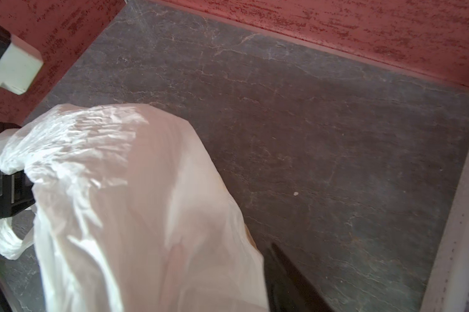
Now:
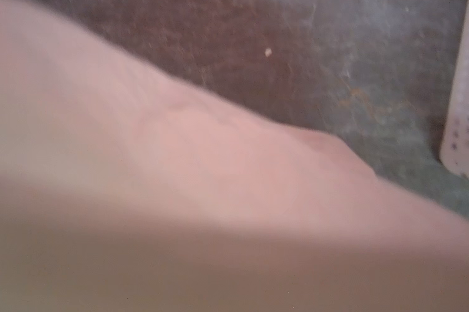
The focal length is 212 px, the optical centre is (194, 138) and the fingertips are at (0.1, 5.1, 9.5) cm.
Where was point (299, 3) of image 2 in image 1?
[322, 167]
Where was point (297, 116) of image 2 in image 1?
[309, 243]
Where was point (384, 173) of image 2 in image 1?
[371, 310]
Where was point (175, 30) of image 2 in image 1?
[240, 164]
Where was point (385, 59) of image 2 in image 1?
[382, 223]
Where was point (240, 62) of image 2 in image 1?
[276, 194]
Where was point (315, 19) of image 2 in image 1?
[332, 181]
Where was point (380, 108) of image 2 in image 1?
[374, 257]
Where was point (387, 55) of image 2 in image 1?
[384, 220]
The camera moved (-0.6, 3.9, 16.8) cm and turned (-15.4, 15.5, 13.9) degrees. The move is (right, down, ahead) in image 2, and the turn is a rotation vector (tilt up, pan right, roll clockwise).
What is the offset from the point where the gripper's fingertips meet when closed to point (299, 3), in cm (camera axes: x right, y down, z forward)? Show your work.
Same point in image 1: (322, 167)
Lens distortion: small, but non-square pixels can throw off triangulation
Depth ≈ 22.6 cm
Right of the camera ≈ 11.2 cm
Down from the camera ≈ -13.4 cm
From the fingertips = (right, down, depth) − fingertips = (11.2, -13.4, 22.6) − (0.1, 5.1, 9.5) = (11.1, -18.5, 13.1) cm
Is that point where the fingertips would close? no
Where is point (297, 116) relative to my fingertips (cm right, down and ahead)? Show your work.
Same point in image 1: (309, 243)
Lens distortion: small
Corrected for the turn = (309, 243) rotated by (15.4, -15.5, -13.9) degrees = (249, 154)
Shift in x = 249 − 297 = -48 px
Pixels from centre = 249 − 194 = 55 px
Depth = (focal length × move right − pixels from centre × move ahead) ÷ shift = (212 × (-0.6) − 55 × 16.8) ÷ (-48) = (-127.2 − 924) ÷ (-48) = -1051.2 ÷ (-48) = 21.9 cm
Right of the camera ≈ 10.7 cm
Down from the camera ≈ -2.1 cm
From the fingertips = (right, down, depth) − fingertips = (10.7, -2.1, 21.9) − (0.1, 5.1, 9.5) = (10.6, -7.2, 12.4) cm
Is that point where the fingertips would close? no
